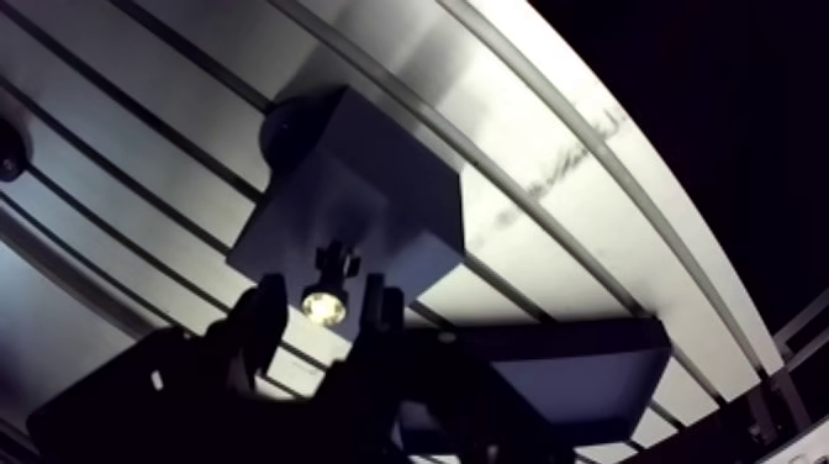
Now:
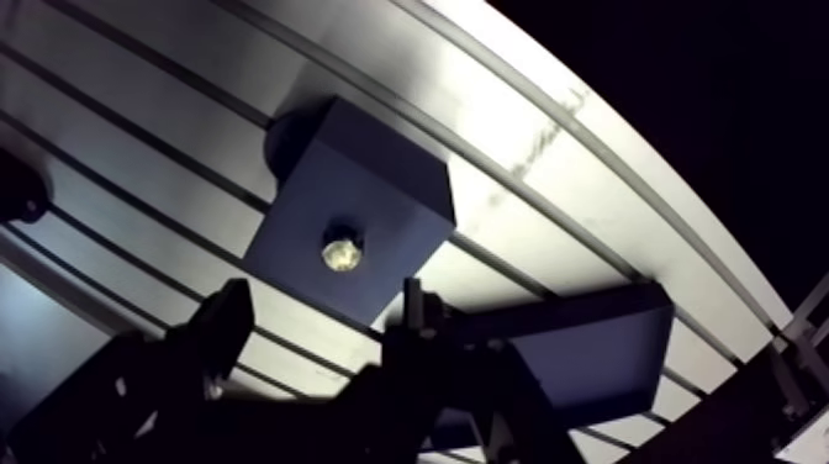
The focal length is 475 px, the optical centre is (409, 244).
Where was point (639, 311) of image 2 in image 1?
[636, 350]
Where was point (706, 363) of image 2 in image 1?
[691, 398]
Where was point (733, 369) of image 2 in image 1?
[715, 406]
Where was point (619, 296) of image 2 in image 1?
[617, 328]
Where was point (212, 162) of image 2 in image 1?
[204, 141]
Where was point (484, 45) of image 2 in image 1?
[519, 50]
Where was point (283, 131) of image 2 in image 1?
[283, 119]
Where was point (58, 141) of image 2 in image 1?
[41, 100]
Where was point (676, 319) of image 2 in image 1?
[672, 358]
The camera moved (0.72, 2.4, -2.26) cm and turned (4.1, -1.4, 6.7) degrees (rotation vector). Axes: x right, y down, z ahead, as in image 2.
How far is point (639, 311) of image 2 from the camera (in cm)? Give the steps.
In image 1: (636, 350)
Lens distortion: too large to triangulate
Depth ≈ 29.0 cm
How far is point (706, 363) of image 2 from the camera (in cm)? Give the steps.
In image 1: (691, 398)
Lens distortion: too large to triangulate
Depth ≈ 36.6 cm
